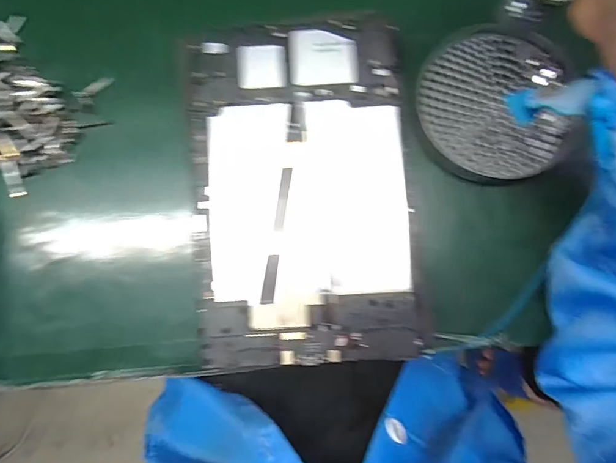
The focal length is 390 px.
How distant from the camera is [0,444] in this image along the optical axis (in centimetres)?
103.7

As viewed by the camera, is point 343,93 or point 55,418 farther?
point 55,418

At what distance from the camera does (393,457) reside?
30.7 cm

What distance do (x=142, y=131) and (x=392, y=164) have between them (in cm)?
20.7

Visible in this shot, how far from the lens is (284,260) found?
27.3 centimetres

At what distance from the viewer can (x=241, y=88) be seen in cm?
28.2

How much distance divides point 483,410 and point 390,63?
13.92 inches

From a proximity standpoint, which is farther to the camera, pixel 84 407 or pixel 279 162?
pixel 84 407

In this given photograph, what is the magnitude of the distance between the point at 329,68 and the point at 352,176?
0.08m

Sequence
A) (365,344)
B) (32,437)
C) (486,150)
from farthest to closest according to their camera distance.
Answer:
1. (32,437)
2. (486,150)
3. (365,344)

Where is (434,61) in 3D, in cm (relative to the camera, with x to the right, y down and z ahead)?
(9.6, -12.9, 29.7)

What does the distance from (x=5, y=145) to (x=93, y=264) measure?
0.366ft

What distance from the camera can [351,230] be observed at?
0.28m

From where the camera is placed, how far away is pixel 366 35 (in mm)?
285

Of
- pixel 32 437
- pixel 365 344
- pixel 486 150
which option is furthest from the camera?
pixel 32 437

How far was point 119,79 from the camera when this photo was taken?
1.037 ft

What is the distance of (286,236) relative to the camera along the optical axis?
27.4 centimetres

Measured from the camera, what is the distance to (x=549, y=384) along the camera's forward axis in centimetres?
31.3

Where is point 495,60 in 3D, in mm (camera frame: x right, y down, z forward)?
(144, -130, 299)

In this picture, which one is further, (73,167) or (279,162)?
(73,167)

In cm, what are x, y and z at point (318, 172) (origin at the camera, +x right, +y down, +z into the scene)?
(0.8, -4.3, 28.1)

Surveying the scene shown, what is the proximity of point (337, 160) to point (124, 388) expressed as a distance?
103.6cm

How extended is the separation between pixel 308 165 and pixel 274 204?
0.04 m
